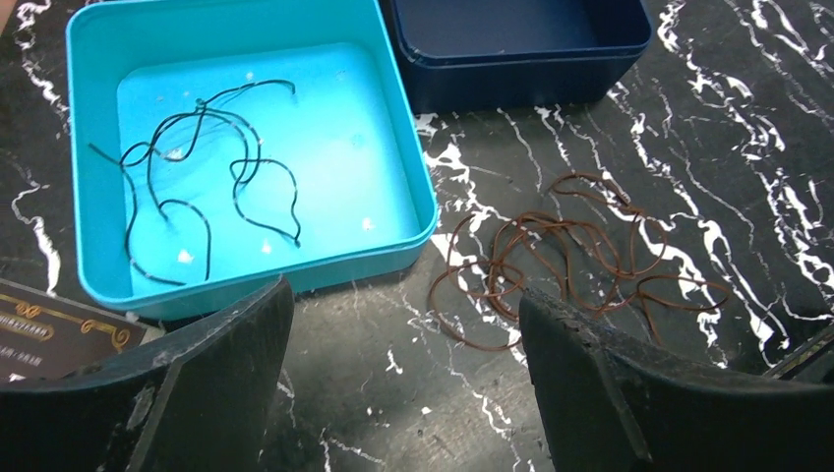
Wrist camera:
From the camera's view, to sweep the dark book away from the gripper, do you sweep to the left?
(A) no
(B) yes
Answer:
B
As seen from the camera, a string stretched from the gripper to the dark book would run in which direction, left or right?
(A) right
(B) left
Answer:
B
